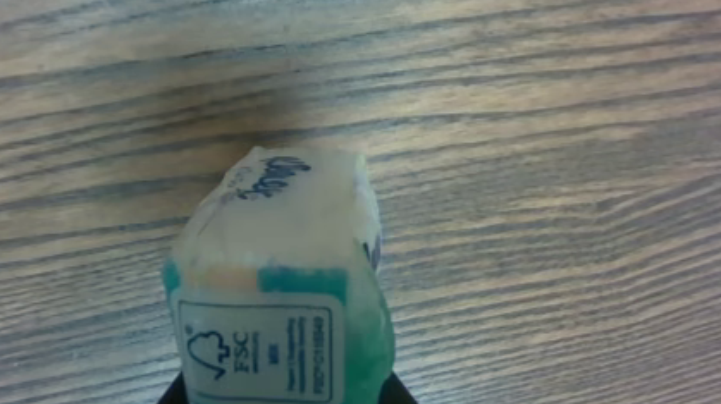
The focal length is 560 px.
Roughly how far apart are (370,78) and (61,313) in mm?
104

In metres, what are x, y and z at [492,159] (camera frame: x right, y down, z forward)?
(0.037, -0.012, 0.162)

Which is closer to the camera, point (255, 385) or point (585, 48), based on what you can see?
point (255, 385)

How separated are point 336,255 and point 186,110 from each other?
0.093m

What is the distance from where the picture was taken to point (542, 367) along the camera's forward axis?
18.2cm

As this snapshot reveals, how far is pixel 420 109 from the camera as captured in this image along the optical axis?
154 millimetres

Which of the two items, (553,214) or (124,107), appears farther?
(553,214)

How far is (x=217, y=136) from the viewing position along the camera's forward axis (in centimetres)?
14.2

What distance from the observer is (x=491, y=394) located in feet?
0.591

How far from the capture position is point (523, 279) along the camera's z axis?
173mm

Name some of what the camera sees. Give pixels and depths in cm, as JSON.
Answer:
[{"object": "teal-and-white tissue pack", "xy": [279, 279], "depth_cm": 6.0}]

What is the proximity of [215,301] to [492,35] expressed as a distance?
12.1 centimetres

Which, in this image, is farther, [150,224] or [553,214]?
[553,214]

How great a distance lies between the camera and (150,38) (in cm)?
13.3

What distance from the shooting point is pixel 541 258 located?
17.3cm

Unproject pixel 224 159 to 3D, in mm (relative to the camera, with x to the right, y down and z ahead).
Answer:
(-36, -11, 144)

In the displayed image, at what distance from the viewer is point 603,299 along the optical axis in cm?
18.1
